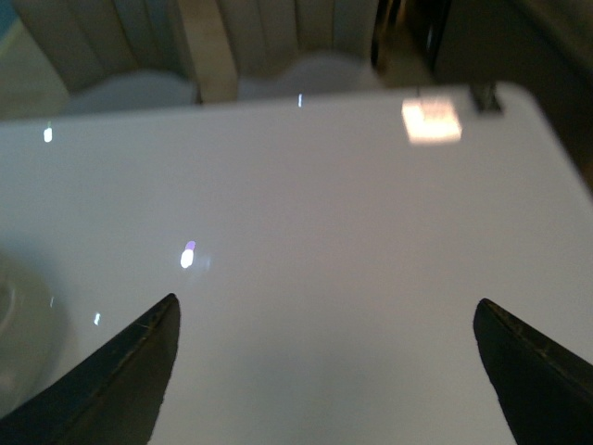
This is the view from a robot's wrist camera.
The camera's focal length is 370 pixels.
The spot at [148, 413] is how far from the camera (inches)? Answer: Its depth is about 3.3 in.
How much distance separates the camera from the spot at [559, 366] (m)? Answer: Roughly 0.072 m.
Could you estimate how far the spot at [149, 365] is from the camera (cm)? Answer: I'd estimate 8.1 cm.
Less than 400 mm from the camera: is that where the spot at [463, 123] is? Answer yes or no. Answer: No.
